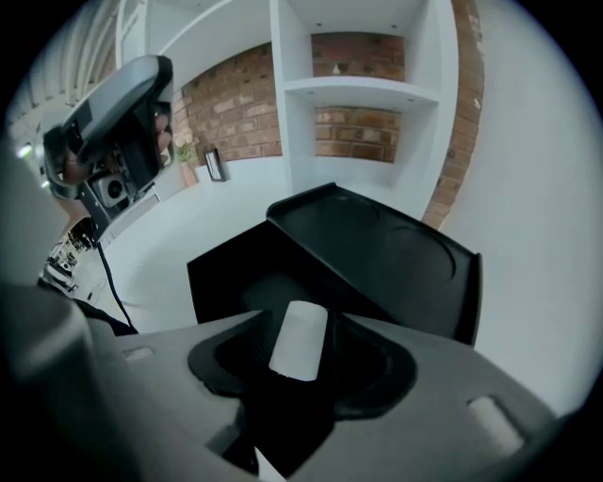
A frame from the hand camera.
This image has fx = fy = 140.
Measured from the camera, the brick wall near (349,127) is 42.1 cm away.
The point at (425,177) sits 21.5 cm from the camera.
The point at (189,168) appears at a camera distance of 62.6 cm.
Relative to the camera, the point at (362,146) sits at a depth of 45.2 cm.
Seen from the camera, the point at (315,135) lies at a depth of 46.8 cm.
